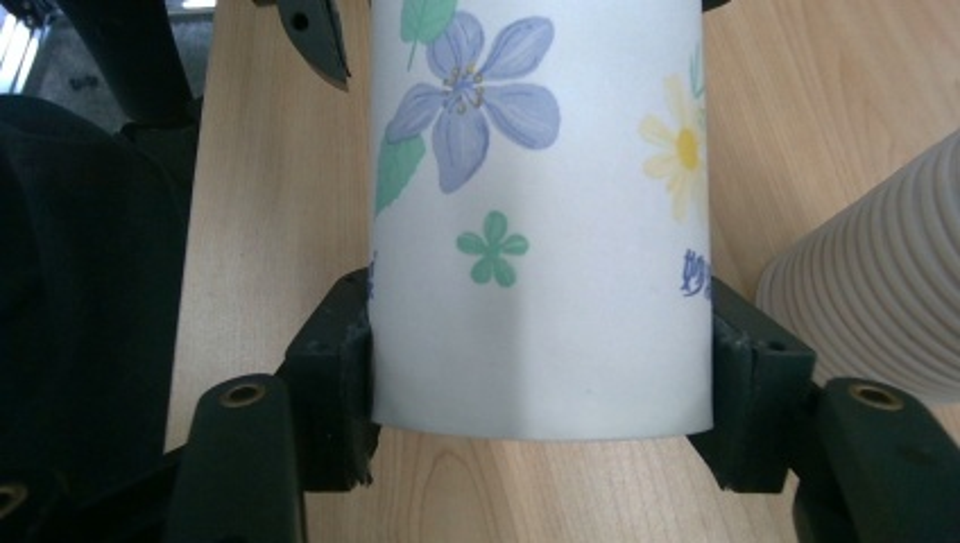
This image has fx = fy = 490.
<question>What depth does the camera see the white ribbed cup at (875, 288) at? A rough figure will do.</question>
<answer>144 millimetres</answer>
